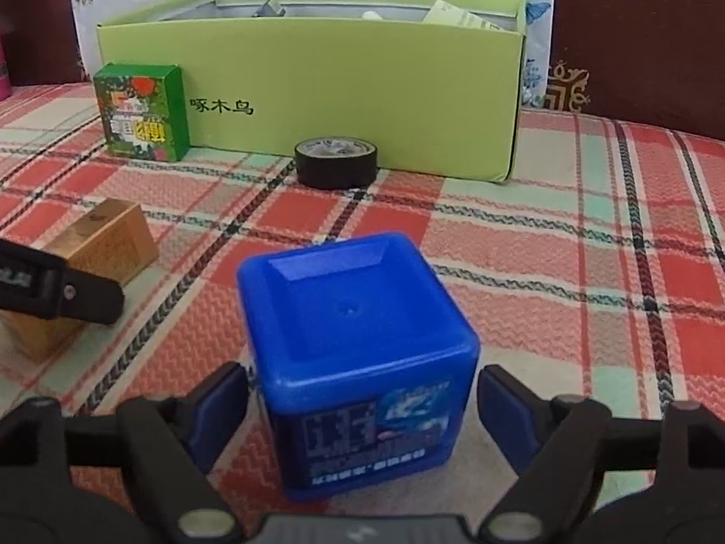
Quick one: is the blue cube-shaped container under 100mm wide? True or false? Answer: True.
Give me the range from the camera to the green patterned box at (139, 99). I need it in millimeters. Number only. Answer: 306
